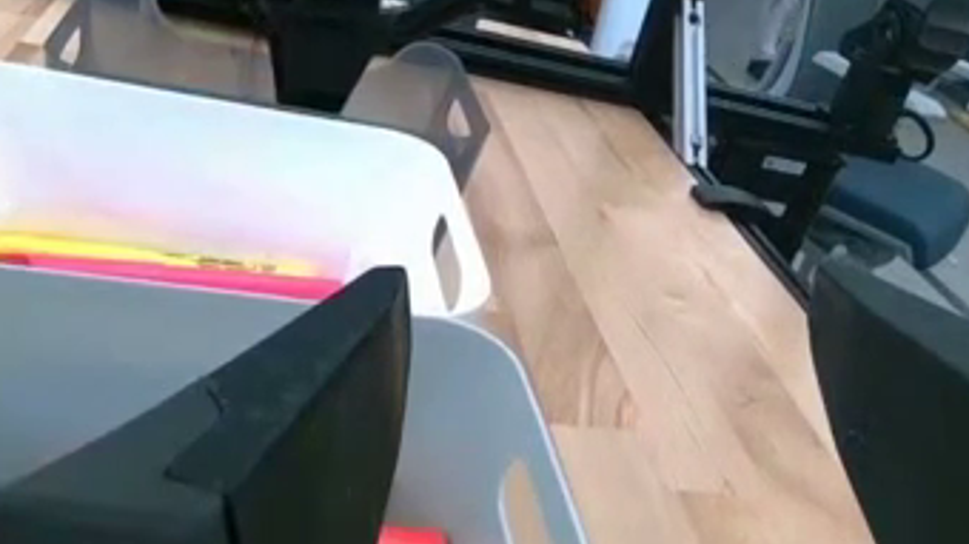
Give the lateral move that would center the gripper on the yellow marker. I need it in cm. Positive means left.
+18.4
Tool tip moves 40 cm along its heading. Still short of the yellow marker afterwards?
no
